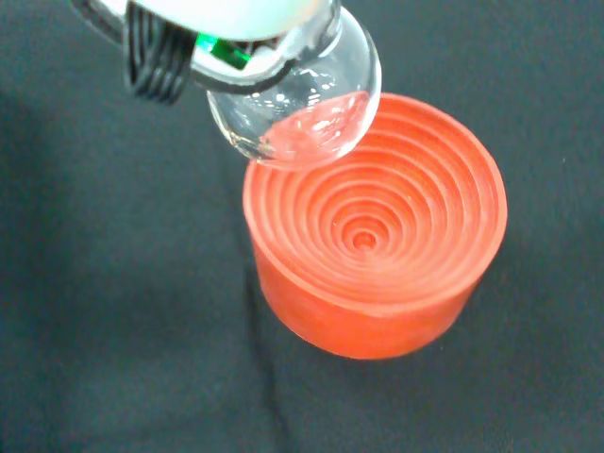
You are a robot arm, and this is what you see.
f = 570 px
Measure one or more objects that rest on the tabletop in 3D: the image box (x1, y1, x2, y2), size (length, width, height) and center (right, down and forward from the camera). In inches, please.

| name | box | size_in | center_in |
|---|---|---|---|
| red round flask stand | [243, 93, 508, 360] | [3.7, 3.1, 2.0] | [1.2, 0.3, 8.9] |

